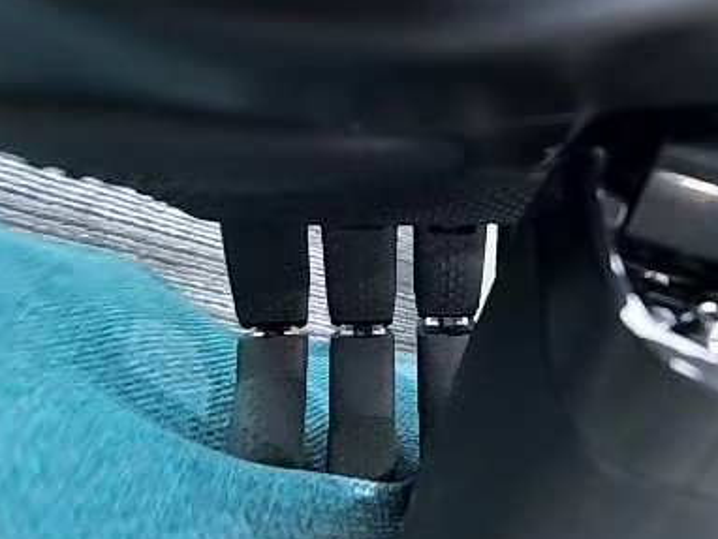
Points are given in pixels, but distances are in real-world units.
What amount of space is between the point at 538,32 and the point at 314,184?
3.2cm

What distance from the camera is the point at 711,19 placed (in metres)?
0.049

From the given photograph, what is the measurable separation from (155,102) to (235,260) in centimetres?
6.2

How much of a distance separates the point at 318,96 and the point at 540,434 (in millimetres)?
53

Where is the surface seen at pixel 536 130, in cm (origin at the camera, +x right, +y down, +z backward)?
(2.1, -1.7, -6.6)

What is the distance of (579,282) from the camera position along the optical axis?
69mm

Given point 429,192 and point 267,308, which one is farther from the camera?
point 267,308

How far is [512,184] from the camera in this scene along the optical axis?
0.259 ft

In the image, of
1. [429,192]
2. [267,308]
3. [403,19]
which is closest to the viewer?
[403,19]

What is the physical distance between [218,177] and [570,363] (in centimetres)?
5.0

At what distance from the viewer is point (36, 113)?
0.070m

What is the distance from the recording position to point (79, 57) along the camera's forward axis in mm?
63

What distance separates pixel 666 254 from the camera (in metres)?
0.070

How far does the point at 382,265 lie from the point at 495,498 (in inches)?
2.36

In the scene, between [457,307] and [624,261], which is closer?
[624,261]

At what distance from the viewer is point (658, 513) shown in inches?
2.60

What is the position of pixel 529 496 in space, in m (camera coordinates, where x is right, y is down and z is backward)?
(0.024, 0.033, -0.078)

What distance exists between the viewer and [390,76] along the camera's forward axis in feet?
0.184

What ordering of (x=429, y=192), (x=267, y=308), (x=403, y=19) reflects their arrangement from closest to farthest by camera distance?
1. (x=403, y=19)
2. (x=429, y=192)
3. (x=267, y=308)

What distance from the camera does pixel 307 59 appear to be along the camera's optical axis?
0.057 m

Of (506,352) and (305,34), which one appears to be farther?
(506,352)

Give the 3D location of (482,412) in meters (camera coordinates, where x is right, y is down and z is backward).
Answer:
(0.020, 0.023, -0.089)
